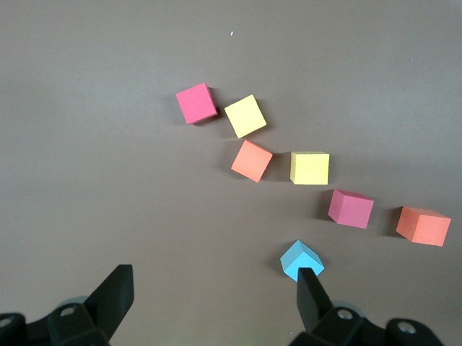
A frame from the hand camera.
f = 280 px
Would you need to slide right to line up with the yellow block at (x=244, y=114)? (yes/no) yes
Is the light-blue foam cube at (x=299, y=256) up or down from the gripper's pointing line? In the end effector's frame, the vertical direction toward the light-blue foam cube at (x=299, y=256) is down.
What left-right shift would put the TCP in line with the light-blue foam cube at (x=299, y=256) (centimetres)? From here, 14.5 centimetres to the right.
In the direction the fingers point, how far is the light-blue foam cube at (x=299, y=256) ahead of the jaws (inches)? Estimated 15.6 inches.
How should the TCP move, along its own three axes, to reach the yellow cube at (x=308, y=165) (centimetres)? The fingertips will meet the yellow cube at (x=308, y=165) after a gripper-frame move of 15.5 centimetres to the right, 5.0 centimetres up and 38.1 centimetres forward.
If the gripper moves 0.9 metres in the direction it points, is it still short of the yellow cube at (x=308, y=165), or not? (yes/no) no
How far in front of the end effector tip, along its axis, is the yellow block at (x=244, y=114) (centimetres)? Roughly 37.7 centimetres ahead of the tips.
